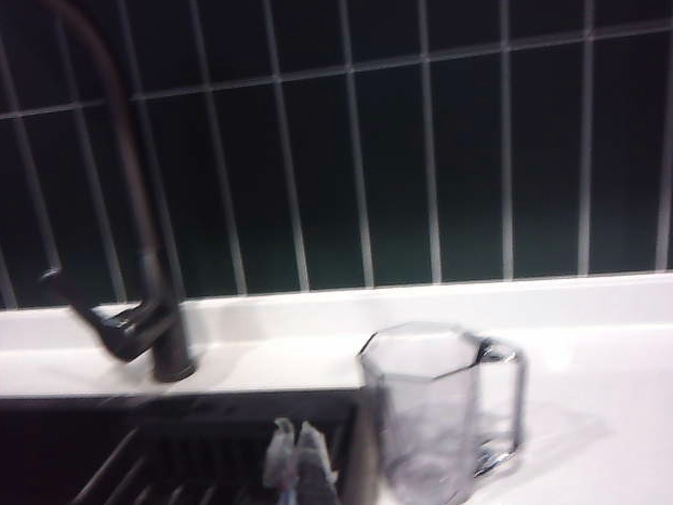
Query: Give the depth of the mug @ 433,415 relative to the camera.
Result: The mug @ 433,415 sits about 29.6 cm away.
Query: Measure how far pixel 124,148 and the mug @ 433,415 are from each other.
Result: About 37.9 cm, straight-line.
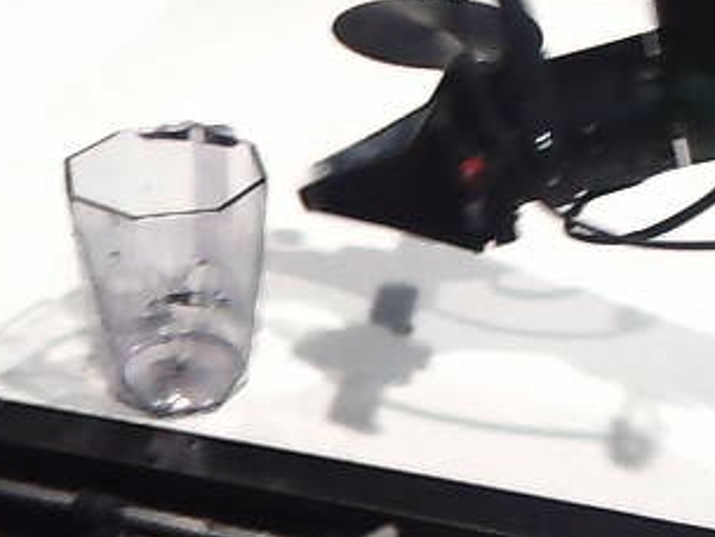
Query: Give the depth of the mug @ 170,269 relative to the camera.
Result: The mug @ 170,269 sits about 41.3 cm away.
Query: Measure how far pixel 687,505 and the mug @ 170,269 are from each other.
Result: About 22.4 cm, straight-line.
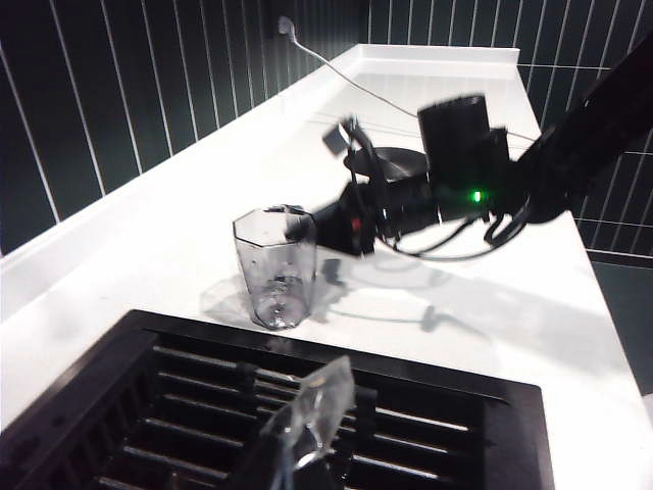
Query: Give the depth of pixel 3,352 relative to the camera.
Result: Pixel 3,352 sits about 43.1 cm away.
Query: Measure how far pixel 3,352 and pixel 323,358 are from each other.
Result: About 29.8 cm, straight-line.
